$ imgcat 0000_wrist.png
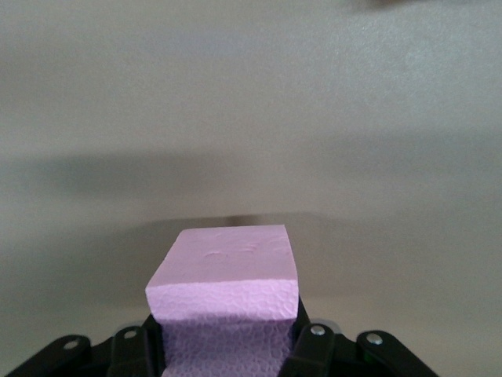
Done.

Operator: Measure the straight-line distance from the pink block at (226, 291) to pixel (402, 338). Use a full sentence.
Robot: Measured in 3D, the distance from the pink block at (226, 291) to pixel (402, 338) is 20.7 centimetres.
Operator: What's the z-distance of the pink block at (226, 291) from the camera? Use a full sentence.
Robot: Relative to the camera, the pink block at (226, 291) sits at a depth of 11.2 centimetres.
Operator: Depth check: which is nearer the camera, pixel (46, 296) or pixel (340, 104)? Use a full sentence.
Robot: Checking pixel (46, 296) against pixel (340, 104), the one with less depth is pixel (340, 104).
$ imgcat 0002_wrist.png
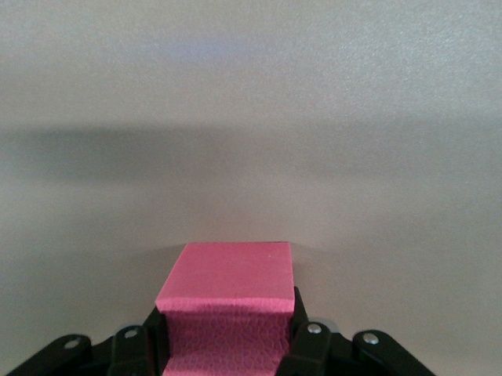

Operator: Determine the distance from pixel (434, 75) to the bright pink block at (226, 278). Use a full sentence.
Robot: The distance of pixel (434, 75) from the bright pink block at (226, 278) is about 13.8 centimetres.
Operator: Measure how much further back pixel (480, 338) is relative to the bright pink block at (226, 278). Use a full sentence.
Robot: Pixel (480, 338) is more remote from the camera than the bright pink block at (226, 278) by 5.3 centimetres.
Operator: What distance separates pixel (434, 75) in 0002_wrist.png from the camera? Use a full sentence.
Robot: In camera coordinates, pixel (434, 75) in 0002_wrist.png has a depth of 14.6 centimetres.
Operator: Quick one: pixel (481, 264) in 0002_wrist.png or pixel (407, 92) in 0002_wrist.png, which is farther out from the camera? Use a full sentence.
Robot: Looking at pixel (407, 92) in 0002_wrist.png and pixel (481, 264) in 0002_wrist.png, the one further back is pixel (481, 264) in 0002_wrist.png.
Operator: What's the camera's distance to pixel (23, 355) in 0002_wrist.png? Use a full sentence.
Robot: The depth of pixel (23, 355) in 0002_wrist.png is 20.8 centimetres.
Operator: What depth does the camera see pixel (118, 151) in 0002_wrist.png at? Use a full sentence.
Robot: Pixel (118, 151) in 0002_wrist.png has a depth from the camera of 16.4 centimetres.
